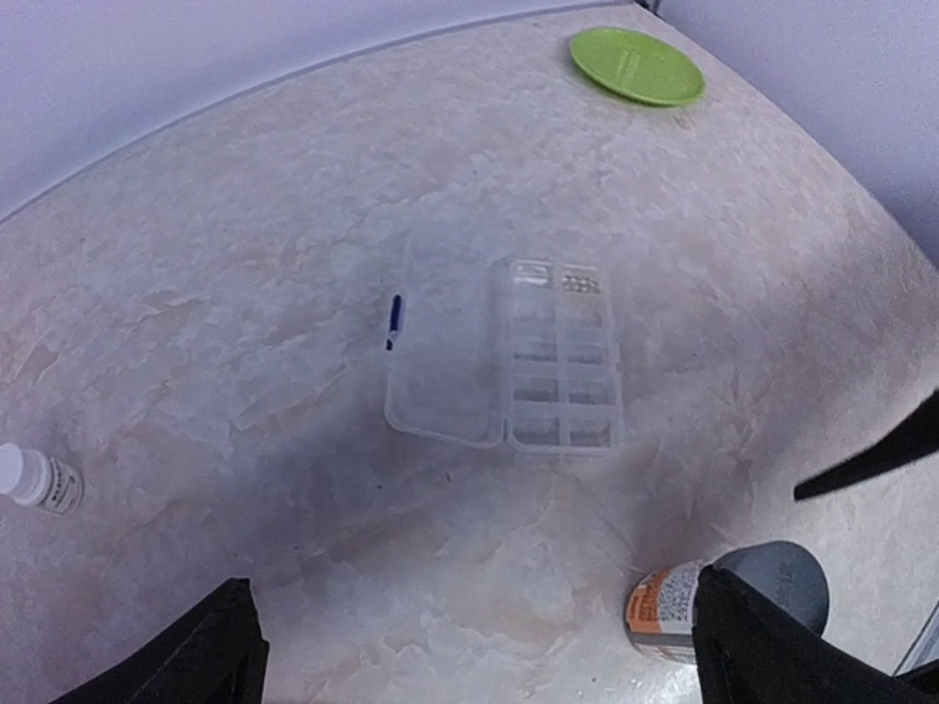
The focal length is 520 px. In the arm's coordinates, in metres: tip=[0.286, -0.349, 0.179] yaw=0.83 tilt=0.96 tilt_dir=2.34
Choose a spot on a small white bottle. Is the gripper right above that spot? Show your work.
Small white bottle: at (40, 483)
Spot straight below the gripper: (449, 612)
Gap right in the picture ≈ -0.227 m
Gap up in the picture ≈ 0.041 m
Picture right, in the arm's axes = (cos(yaw), sin(yaw)) = (cos(0.83), sin(0.83)) = (0.675, 0.738)
Picture up, in the arm's axes = (-sin(yaw), cos(yaw)) = (-0.738, 0.675)
Move = gap right · picture right + gap up · picture up = -0.227 · (0.675, 0.738) + 0.041 · (-0.738, 0.675) = (-0.183, -0.140) m
Target = tip + move = (0.286, -0.349) + (-0.183, -0.140) = (0.103, -0.489) m
Length of the move = √((-0.183)² + (-0.140)²) = 0.230 m
Lined up (within 0.02 m)? 0.230 ≥ 0.02, so no
